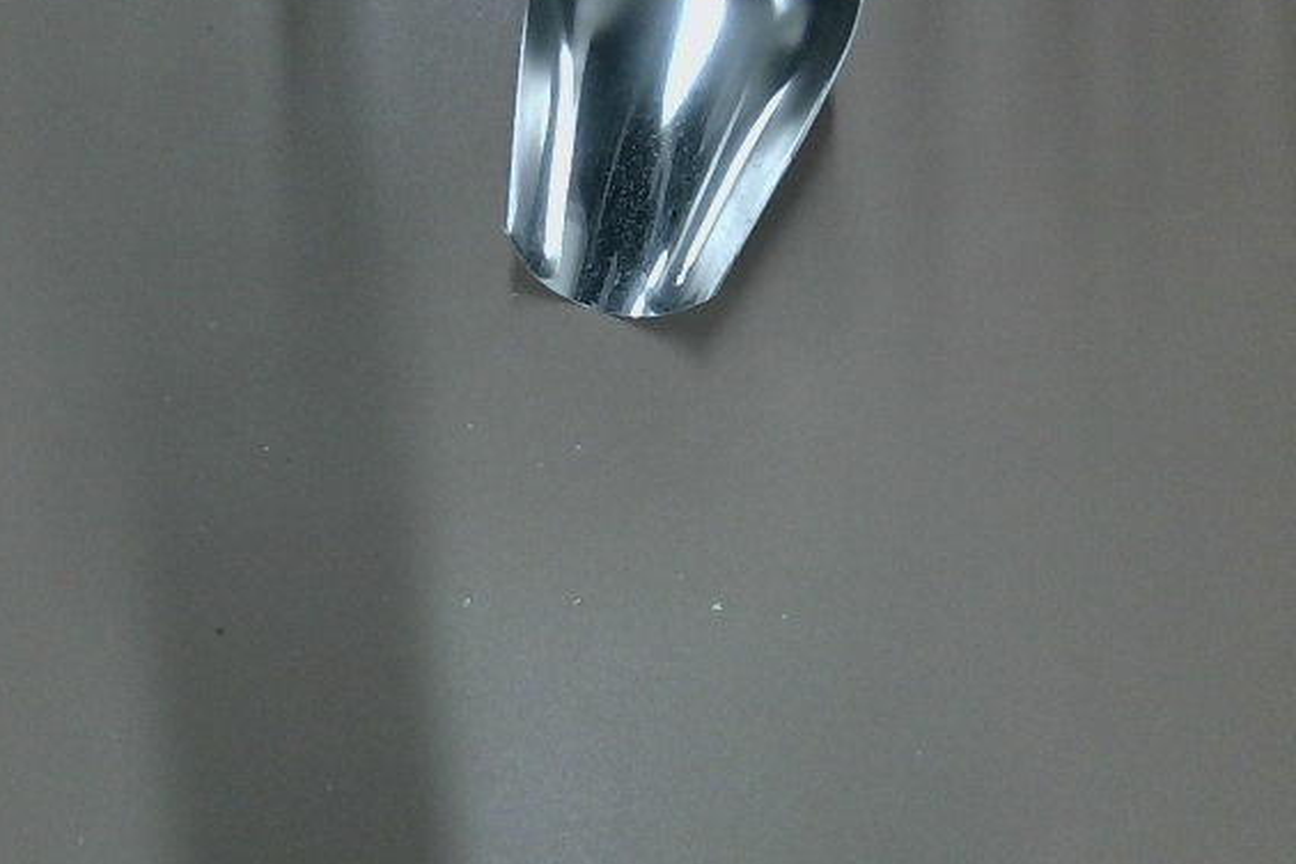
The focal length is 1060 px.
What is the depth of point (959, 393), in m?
0.35
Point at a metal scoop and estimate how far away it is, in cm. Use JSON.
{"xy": [684, 92], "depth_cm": 31.9}
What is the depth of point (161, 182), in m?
0.34
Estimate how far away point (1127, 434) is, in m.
0.35
